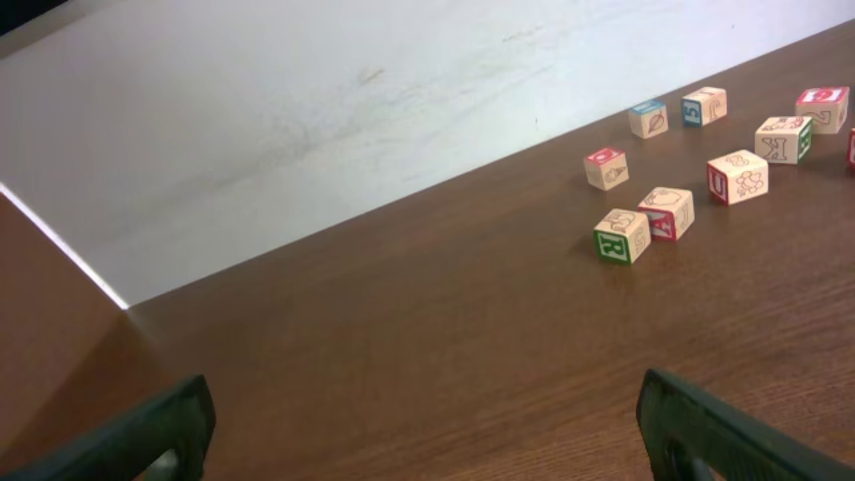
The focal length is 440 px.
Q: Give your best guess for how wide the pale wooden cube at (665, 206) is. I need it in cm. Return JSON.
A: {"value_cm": 3.9}
